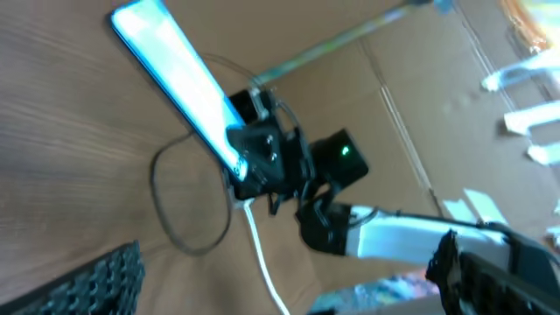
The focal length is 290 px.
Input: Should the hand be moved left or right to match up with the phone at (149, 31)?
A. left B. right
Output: A
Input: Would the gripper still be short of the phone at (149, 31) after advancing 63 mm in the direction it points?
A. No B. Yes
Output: B
